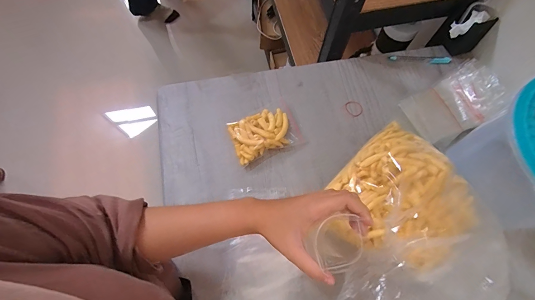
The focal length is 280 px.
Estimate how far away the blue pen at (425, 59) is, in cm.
60.0
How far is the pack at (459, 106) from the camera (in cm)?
53.5
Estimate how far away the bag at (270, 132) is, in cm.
51.1
